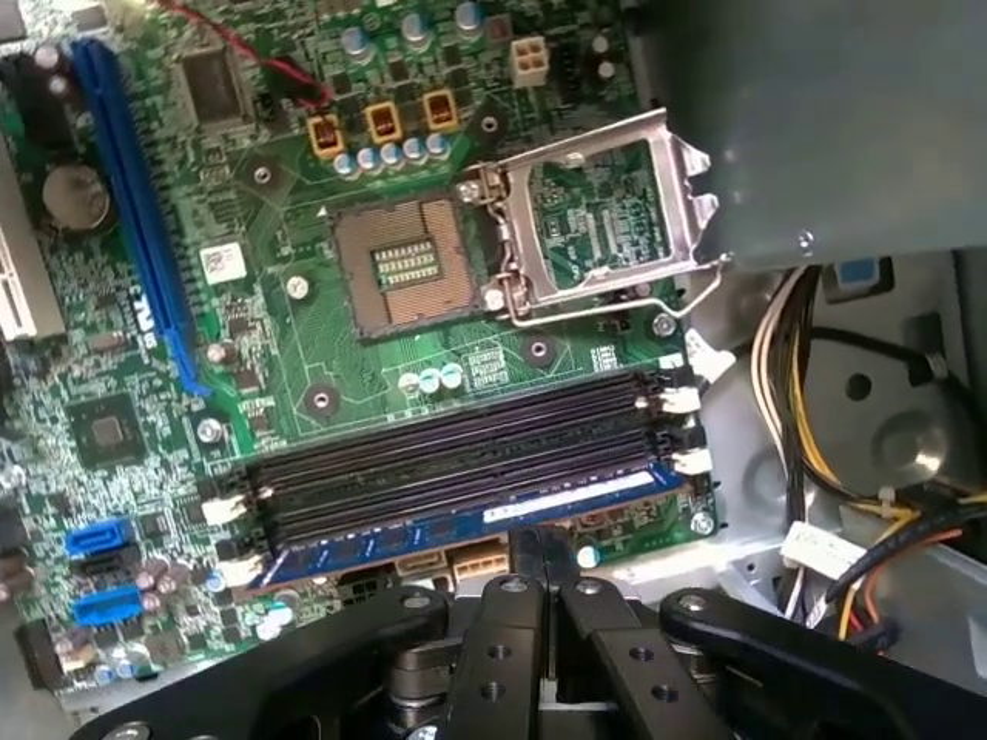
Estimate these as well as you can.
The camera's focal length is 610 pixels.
Operator: Set the gripper width for the open CPU socket located at <406, 261>: how wide is it, in metres? Answer in JSON.
Robot: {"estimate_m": 0.038}
Operator: Need depth of the ram located at <446, 528> from the camera. Measure in metres. Answer in JSON.
Robot: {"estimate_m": 0.188}
